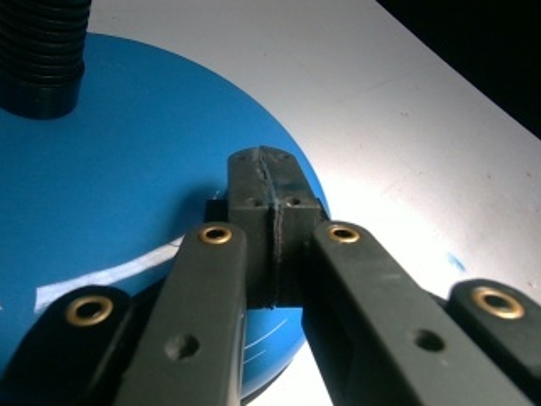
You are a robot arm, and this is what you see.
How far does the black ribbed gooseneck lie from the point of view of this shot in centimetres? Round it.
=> 8
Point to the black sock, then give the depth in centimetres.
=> No black sock visible.
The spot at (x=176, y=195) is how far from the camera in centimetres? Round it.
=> 11
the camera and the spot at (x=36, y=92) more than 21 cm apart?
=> No.
